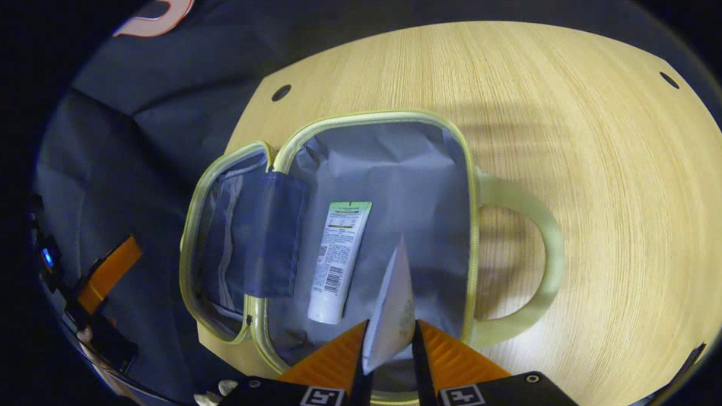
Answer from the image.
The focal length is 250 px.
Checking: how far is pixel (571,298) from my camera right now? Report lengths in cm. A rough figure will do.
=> Looks like 15 cm.
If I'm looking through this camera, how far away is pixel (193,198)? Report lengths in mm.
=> It's about 317 mm away.
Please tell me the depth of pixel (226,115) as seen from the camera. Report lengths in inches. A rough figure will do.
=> That's 21 in.
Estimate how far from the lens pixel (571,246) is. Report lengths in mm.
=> About 163 mm.
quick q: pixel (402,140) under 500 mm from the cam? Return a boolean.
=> True
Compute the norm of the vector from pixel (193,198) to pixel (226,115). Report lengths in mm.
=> Approximately 337 mm.
